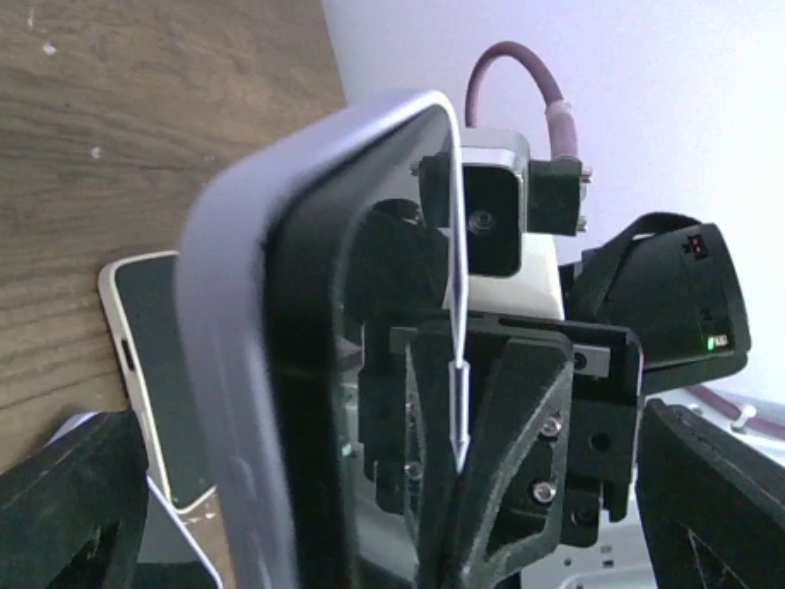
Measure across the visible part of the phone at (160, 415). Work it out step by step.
True size ≈ 14.7 cm
Edge pixels: (135, 257), (175, 509)
Apparent size = √((175 - 135)² + (509 - 257)²) = 255 px
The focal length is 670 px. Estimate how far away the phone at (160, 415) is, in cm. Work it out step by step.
Depth = focal length · true size / apparent size = 670 · 14.7 / 255 = 38.6 cm
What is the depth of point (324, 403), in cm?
6.8
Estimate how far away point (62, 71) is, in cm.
40.5
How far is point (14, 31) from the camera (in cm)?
37.9
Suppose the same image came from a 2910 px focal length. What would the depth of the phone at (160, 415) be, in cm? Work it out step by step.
Depth = focal length · true size / apparent size = 2910 · 14.7 / 255 = 167.8 cm
